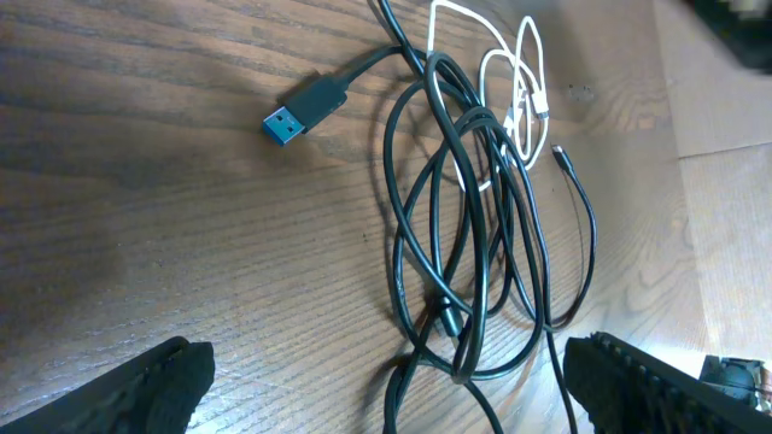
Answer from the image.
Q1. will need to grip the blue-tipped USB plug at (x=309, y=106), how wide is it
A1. 1.5 cm

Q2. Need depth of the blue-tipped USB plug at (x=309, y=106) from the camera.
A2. 16.8 cm

